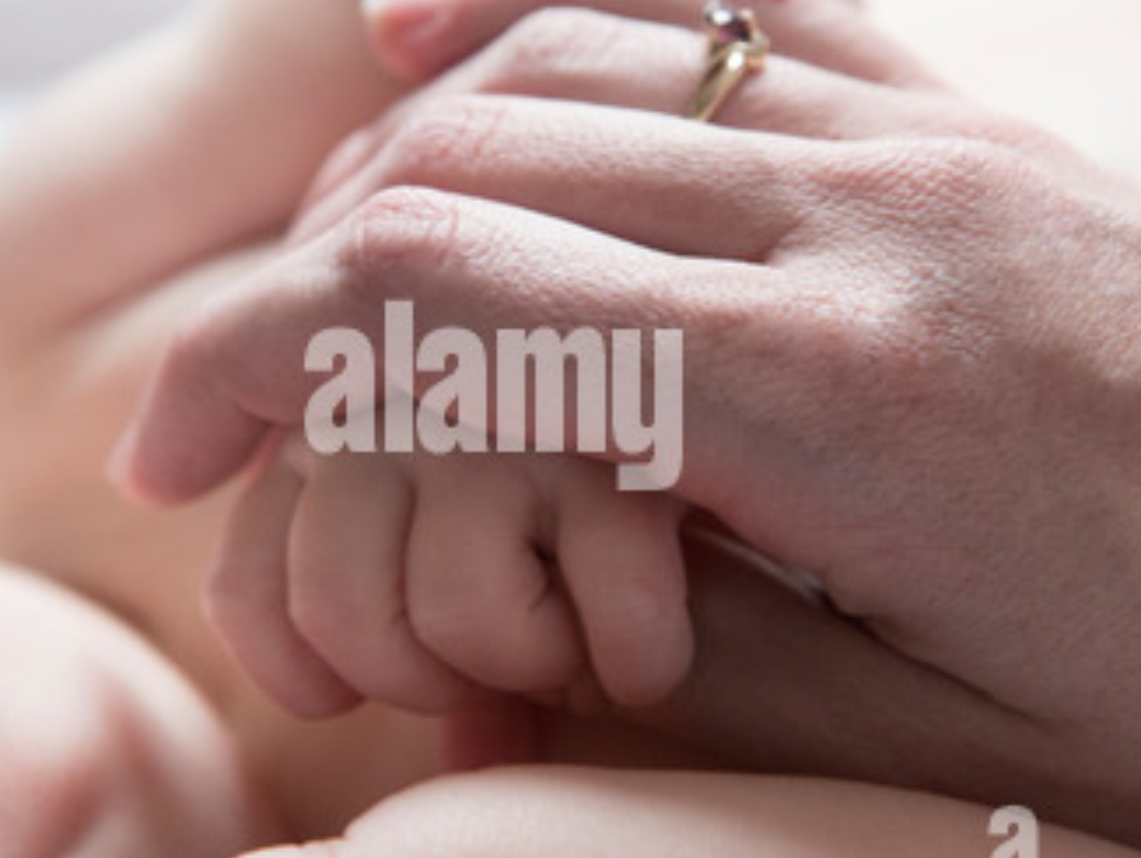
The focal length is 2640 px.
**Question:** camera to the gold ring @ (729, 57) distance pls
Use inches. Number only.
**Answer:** 10.9

